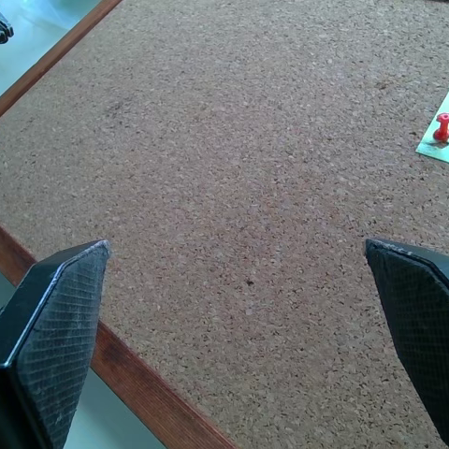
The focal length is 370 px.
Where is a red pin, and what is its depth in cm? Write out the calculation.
Position in the image: (443, 126)
Edge pixels: (440, 142), (446, 113)
Size in pixels = sqrt((446 - 440)^2 + (142 - 113)^2) = 30 px
Real size ≈ 1.4 cm
Depth = focal length * real size / size in pixels = 370 * 1.4 / 30 = 17.3 cm
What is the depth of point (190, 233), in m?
0.185
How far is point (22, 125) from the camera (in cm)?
27.0
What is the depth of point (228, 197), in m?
0.191
